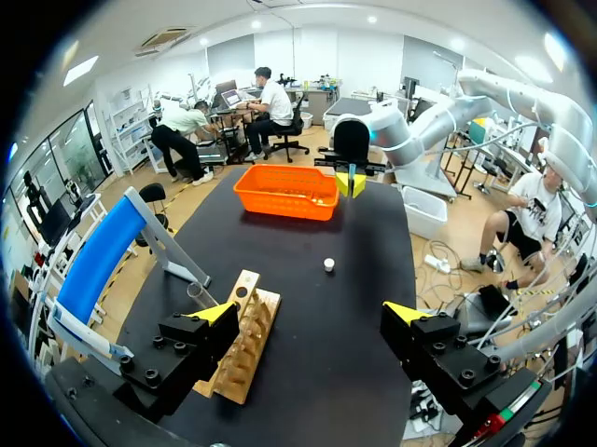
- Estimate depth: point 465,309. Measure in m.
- 0.744 m
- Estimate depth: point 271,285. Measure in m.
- 0.425 m
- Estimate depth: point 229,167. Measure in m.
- 2.411 m
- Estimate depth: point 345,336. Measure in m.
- 0.345 m
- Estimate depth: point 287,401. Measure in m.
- 0.256 m
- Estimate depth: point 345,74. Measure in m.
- 3.602 m
